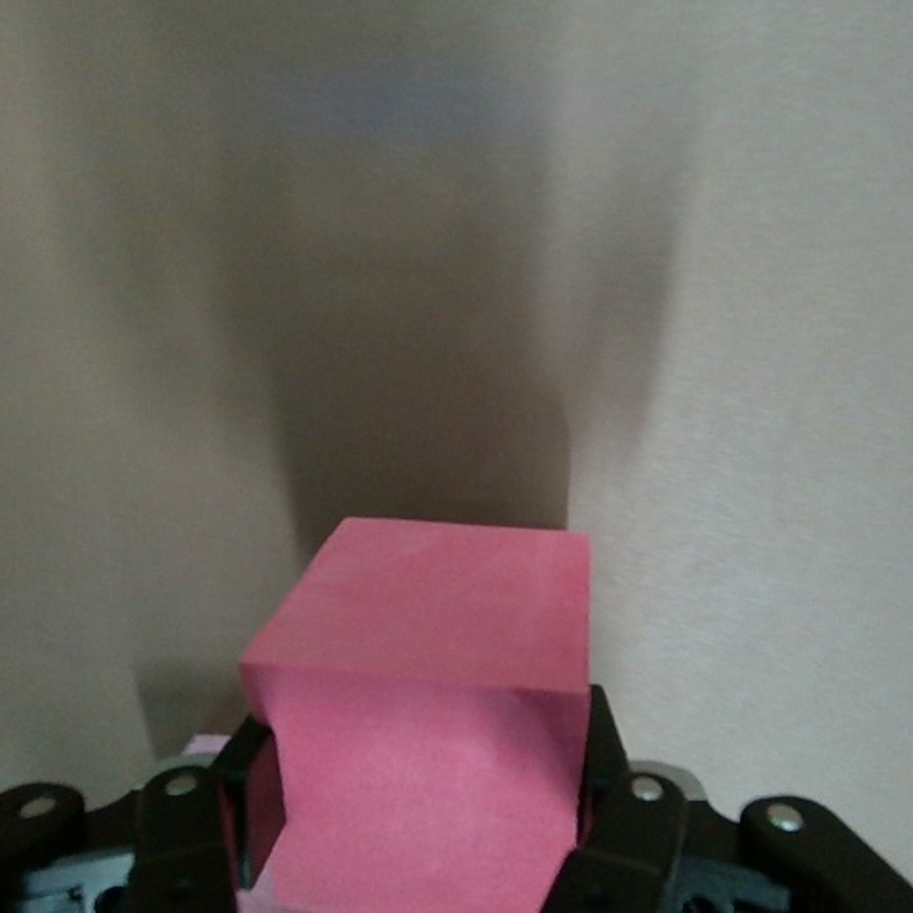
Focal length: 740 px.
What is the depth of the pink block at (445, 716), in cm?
12.7
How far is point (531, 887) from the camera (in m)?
0.134
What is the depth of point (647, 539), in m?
0.194
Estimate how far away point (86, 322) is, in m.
0.190
